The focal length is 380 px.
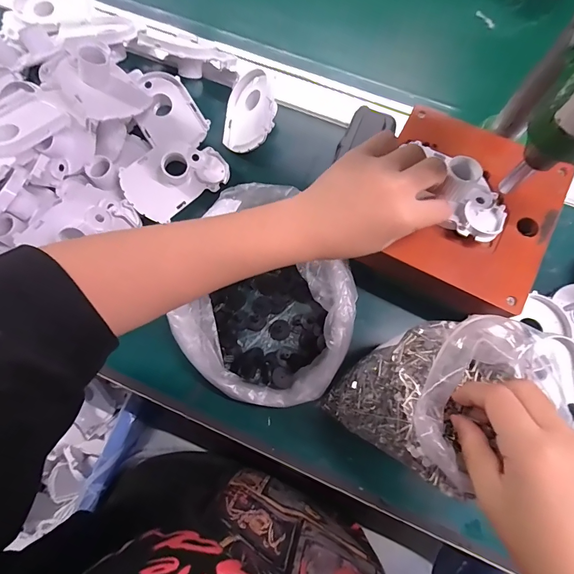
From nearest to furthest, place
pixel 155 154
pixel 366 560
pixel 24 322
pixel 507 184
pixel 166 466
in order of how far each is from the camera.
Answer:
1. pixel 24 322
2. pixel 507 184
3. pixel 366 560
4. pixel 155 154
5. pixel 166 466

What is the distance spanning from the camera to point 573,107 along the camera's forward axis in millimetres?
191

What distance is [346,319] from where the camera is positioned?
1.046 ft

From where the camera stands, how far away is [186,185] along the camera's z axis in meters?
0.393

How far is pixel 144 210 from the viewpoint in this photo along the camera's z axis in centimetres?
38.2

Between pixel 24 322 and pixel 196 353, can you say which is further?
pixel 196 353

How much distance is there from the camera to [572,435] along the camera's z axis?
0.201 meters

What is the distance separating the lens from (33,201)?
1.247 feet

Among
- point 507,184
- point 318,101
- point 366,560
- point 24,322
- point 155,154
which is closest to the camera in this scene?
point 24,322

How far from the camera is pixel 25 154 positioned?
1.139 feet

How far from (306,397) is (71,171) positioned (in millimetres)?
326

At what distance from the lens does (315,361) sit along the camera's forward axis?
0.332m

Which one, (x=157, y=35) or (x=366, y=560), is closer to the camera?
(x=366, y=560)

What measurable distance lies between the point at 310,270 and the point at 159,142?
213 millimetres

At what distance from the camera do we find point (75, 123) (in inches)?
14.12

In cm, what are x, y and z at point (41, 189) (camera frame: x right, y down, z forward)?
(-25.9, -10.4, 39.6)

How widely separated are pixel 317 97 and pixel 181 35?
0.183 m

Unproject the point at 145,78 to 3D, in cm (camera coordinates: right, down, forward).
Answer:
(-15.0, -22.0, 39.6)

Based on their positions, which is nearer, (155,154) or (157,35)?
(155,154)

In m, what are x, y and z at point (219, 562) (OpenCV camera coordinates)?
(-0.037, 0.150, 0.203)

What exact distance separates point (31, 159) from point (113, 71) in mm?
116

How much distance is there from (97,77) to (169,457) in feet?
1.437

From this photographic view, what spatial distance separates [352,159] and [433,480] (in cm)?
22.8
